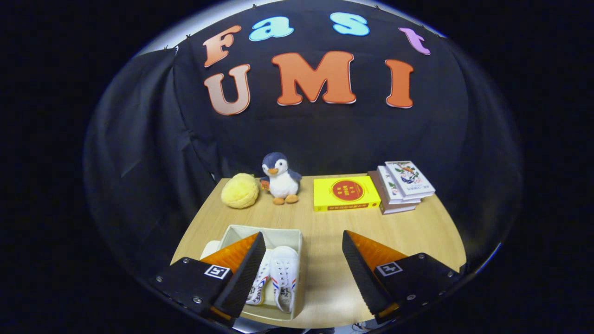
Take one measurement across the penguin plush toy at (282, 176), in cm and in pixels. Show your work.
Real span ≈ 12.4 cm
Edges: (268, 186), (293, 170)
Span in the image = sqrt((293 - 268)^2 + (186 - 170)^2) = 30 px
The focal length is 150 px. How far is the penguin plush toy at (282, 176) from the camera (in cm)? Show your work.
Distance = focal length * real span / span in the image = 150 * 12.4 / 30 = 62.0 cm
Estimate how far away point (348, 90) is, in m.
0.59
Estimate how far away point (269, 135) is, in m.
0.80
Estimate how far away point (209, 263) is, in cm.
7.4
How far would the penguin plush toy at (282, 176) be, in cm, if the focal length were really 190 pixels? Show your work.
Distance = focal length * real span / span in the image = 190 * 12.4 / 30 = 78.5 cm
